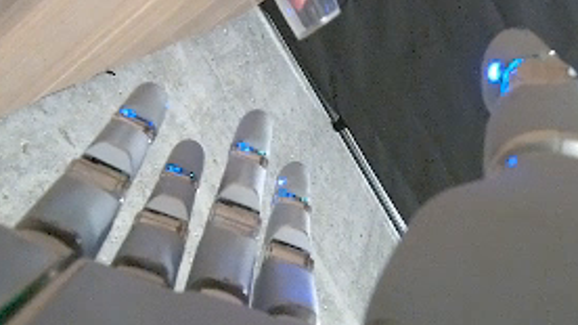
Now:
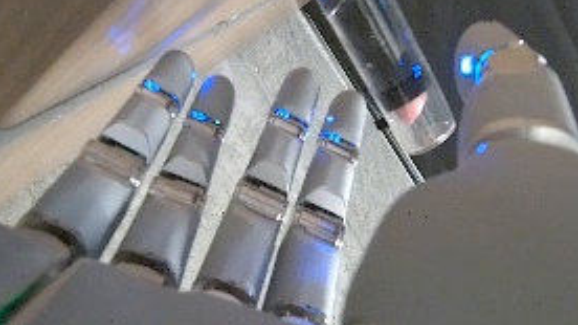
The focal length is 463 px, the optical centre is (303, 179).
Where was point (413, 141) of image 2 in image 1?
[300, 24]
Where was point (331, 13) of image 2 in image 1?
out of view
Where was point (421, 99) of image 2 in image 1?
out of view
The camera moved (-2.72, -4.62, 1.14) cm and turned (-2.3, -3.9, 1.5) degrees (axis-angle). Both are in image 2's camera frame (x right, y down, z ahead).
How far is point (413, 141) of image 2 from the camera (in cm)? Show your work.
In image 1: (300, 24)
Lens distortion: small, but non-square pixels can throw off triangulation
Depth by eye ≈ 15.2 cm
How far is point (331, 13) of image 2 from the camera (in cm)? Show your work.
In image 1: out of view, so can't triangulate
Depth by eye ≈ 14.0 cm
